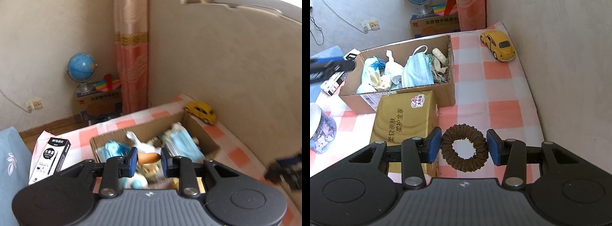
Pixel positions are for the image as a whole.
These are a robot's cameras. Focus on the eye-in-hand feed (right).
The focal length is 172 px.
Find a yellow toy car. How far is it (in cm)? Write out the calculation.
Pixel: (498, 45)
Opposite edges: (490, 51), (507, 37)
Apparent span = √((507 − 490)² + (51 − 37)²) = 22 px
Actual span ≈ 5.1 cm
Depth = focal length × actual span ÷ apparent span = 172 × 5.1 ÷ 22 = 39.9 cm
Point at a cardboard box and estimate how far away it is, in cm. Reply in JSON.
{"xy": [445, 93], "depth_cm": 28.2}
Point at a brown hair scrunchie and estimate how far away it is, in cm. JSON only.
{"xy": [464, 148], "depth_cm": 25.6}
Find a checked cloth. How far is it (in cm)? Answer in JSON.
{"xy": [504, 116], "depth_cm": 28.6}
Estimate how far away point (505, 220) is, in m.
0.038
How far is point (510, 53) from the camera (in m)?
0.364
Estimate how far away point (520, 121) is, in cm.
27.6
